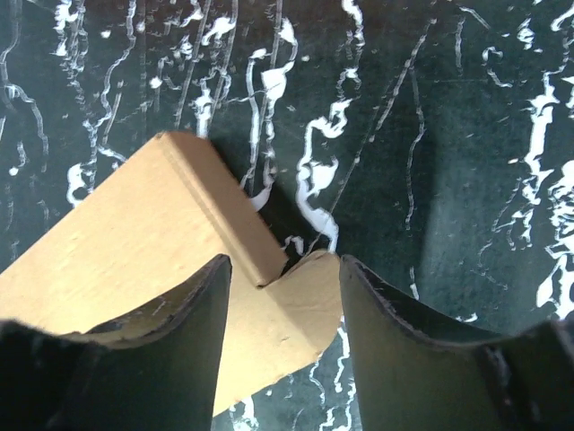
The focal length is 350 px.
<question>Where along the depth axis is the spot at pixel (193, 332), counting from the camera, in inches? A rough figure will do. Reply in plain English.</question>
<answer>The spot at pixel (193, 332) appears at a camera distance of 3 inches.</answer>
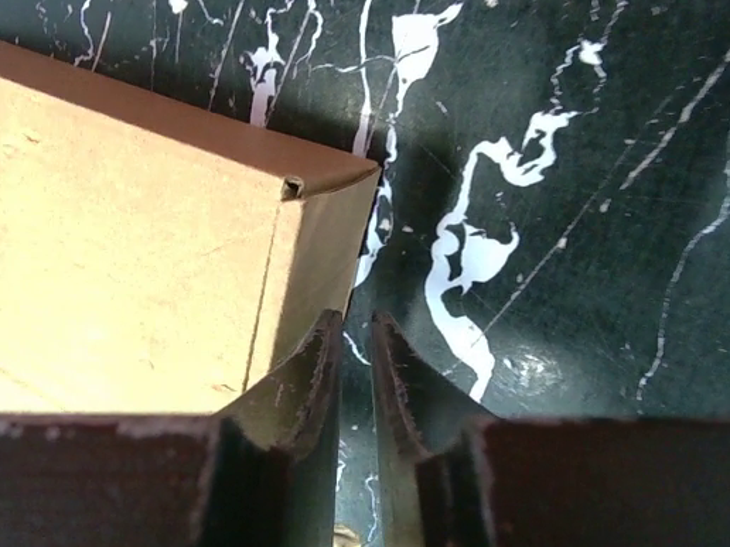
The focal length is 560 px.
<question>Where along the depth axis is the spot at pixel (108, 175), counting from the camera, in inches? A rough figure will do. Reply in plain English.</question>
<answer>The spot at pixel (108, 175) appears at a camera distance of 5 inches.</answer>
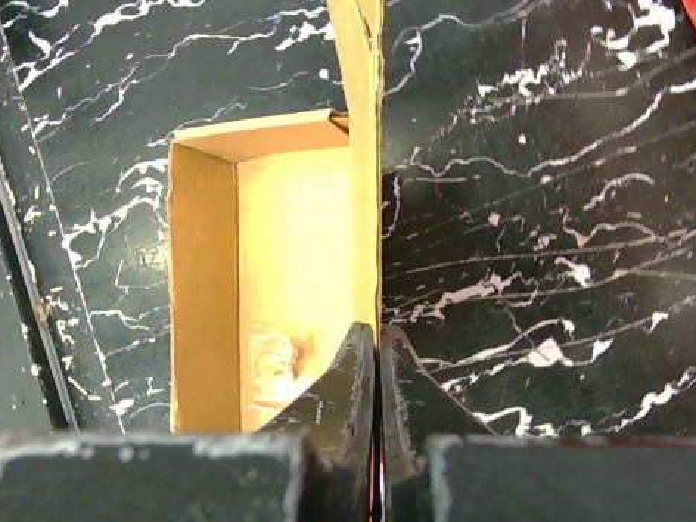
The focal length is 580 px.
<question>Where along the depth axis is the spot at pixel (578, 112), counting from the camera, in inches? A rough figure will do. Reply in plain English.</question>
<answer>The spot at pixel (578, 112) appears at a camera distance of 13 inches.</answer>
